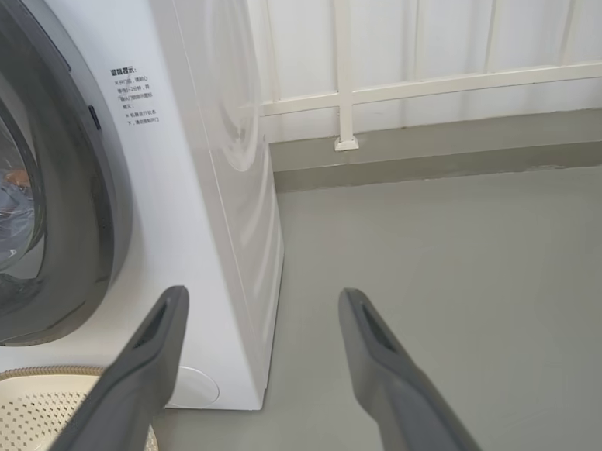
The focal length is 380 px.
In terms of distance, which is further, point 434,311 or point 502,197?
point 502,197

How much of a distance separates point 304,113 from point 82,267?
0.868 metres

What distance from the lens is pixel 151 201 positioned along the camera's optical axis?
0.340 metres

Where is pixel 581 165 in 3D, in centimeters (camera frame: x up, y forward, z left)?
(14.7, 100.9, -68.5)

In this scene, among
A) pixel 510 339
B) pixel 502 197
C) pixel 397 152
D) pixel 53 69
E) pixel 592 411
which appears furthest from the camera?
pixel 397 152

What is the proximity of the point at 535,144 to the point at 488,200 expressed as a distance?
21.6 cm

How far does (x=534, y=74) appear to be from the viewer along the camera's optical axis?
101.8 centimetres

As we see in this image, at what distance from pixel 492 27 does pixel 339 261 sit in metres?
0.690

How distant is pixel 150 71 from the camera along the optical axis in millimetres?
282

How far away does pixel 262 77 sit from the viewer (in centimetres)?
100.5

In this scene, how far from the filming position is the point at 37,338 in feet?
1.295

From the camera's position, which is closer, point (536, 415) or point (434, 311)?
point (536, 415)

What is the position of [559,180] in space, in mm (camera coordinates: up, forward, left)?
(106, 964, -605)

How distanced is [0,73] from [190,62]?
0.483ft

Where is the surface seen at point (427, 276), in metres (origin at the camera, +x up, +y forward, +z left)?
(-0.095, 0.731, -0.232)

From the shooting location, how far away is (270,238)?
65.7 cm

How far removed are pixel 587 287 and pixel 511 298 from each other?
0.397 ft

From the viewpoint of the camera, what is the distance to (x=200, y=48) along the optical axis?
0.353 m

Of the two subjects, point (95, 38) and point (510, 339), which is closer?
point (95, 38)

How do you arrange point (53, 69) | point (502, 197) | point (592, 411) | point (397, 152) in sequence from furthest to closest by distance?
point (397, 152), point (502, 197), point (592, 411), point (53, 69)

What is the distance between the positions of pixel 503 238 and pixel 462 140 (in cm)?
37.5

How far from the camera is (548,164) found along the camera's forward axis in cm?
101.3

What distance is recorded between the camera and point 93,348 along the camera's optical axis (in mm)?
456
